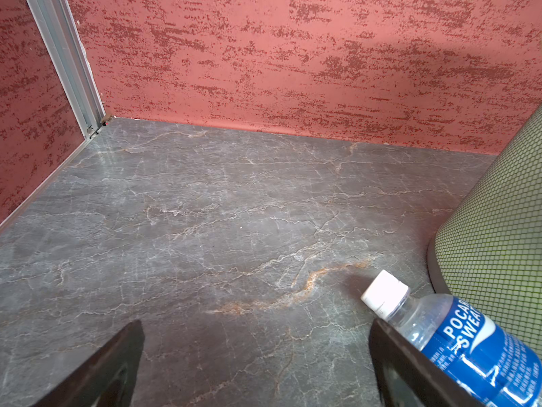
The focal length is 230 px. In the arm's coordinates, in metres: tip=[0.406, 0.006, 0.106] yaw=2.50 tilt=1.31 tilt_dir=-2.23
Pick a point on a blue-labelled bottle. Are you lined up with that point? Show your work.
Blue-labelled bottle: pixel (480, 355)
Going straight down, the gripper lands at: (241, 392)
Offset right in the image ≈ 0.134 m
Offset up in the image ≈ 0.006 m
Image right, in the arm's axes = (cos(yaw), sin(yaw)) = (cos(2.50), sin(2.50)) = (-0.801, 0.598)
Image up, in the arm's axes = (-sin(yaw), cos(yaw)) = (-0.598, -0.801)
Move = offset right × image right + offset up × image up = 0.134 × (-0.801, 0.598) + 0.006 × (-0.598, -0.801) = (-0.111, 0.075) m
New position = tip + move = (0.406, 0.006) + (-0.111, 0.075) = (0.295, 0.081) m
Distance to move = √((-0.111)² + 0.075²) = 0.134 m
Lined up (within 0.02 m)? 0.134 ≥ 0.02, so no
